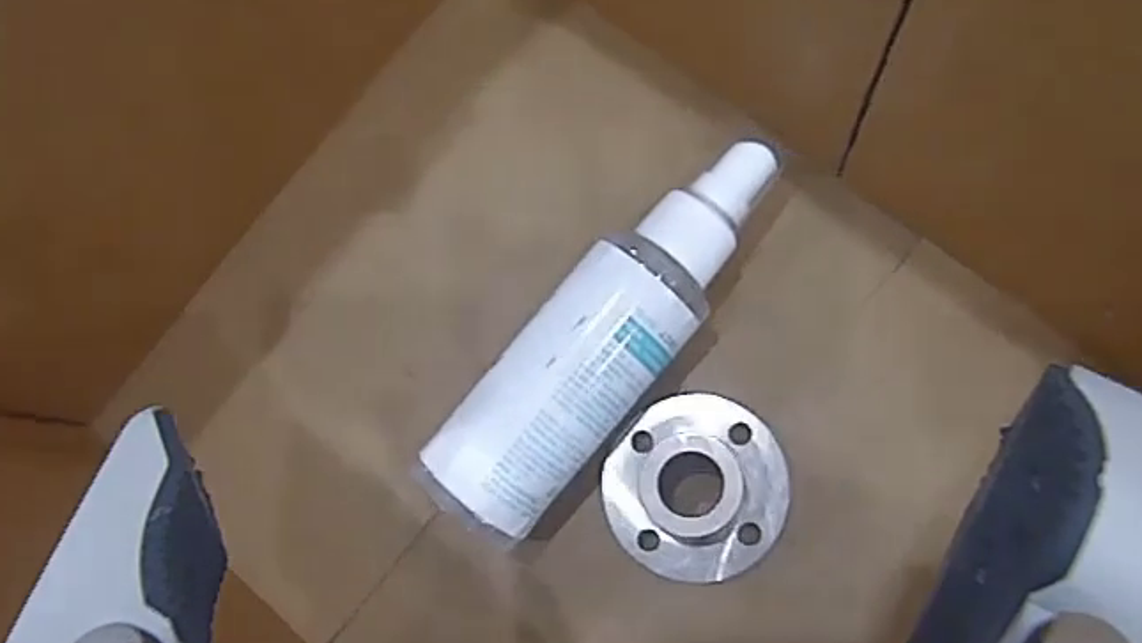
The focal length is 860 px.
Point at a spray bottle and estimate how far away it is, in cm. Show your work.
Position in the image: (578, 353)
Edge pixels: (467, 513), (769, 149)
Size in the image = √((769 - 467)² + (513 - 149)²) = 473 px
Actual size ≈ 13.5 cm
Distance from the camera = focal length × actual size / size in the image = 860 × 13.5 / 473 = 24.5 cm
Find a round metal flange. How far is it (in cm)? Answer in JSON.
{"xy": [700, 484], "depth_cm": 26.1}
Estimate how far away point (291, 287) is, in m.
0.287
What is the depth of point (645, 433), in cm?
26.1
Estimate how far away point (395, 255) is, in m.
0.284
